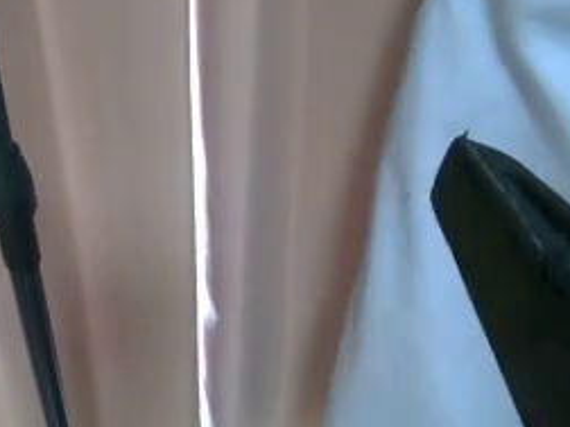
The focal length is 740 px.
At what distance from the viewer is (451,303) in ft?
2.074

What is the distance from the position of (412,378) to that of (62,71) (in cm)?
39.9

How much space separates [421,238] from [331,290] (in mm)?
176

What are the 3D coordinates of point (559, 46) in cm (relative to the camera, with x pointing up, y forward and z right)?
(10.1, 48.8, 15.9)

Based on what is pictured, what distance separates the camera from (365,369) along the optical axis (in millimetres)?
690

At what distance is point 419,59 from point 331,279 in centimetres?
28.6

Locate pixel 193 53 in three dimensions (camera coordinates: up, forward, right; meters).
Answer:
(0.119, 0.543, -0.068)

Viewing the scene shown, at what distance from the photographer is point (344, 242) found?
71.6 centimetres

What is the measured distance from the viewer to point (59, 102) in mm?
550

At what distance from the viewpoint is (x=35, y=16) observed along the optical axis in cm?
50.1

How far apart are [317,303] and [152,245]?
0.618 feet

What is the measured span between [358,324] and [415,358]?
2.15 inches

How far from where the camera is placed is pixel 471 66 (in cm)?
51.3

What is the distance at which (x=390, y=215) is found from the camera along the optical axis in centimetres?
59.6

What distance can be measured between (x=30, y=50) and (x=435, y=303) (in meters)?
0.376

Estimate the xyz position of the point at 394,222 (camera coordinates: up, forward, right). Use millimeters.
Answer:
(-6, 598, 79)

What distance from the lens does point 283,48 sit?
565 mm

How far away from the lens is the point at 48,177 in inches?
23.17
